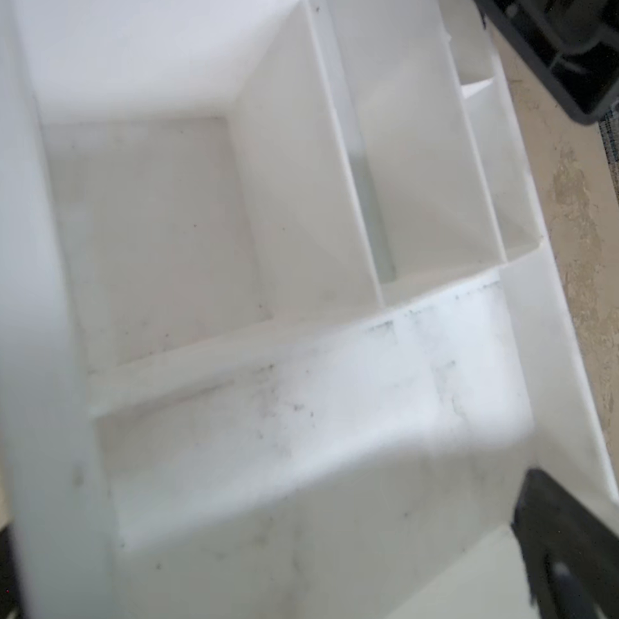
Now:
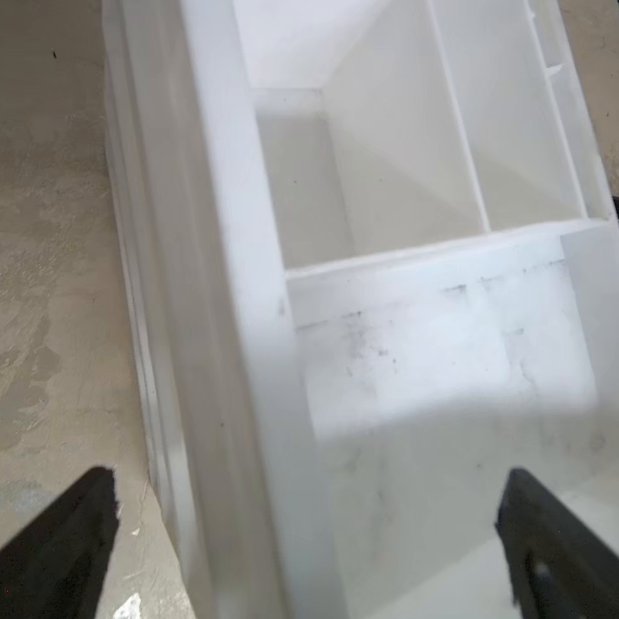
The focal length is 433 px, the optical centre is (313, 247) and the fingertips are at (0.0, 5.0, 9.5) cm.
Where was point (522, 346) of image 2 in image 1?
[454, 379]
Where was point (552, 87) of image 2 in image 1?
[469, 112]
